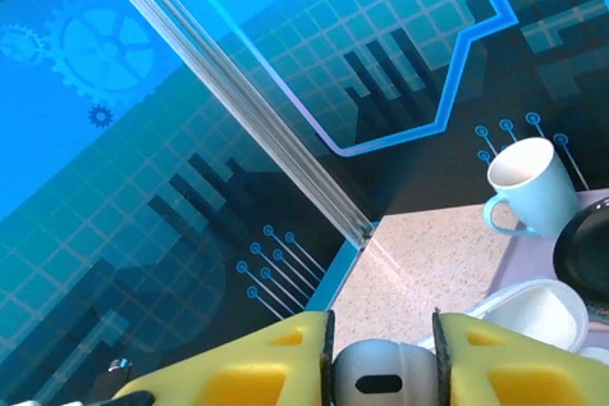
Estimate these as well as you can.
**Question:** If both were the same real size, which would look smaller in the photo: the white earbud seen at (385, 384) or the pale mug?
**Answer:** the pale mug

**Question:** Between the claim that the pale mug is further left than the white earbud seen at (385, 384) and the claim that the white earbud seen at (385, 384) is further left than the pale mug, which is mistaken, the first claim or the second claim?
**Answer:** the first claim

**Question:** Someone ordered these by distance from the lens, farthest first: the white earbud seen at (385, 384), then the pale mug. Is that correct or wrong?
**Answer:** wrong

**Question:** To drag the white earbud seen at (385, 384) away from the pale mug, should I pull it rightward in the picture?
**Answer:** no

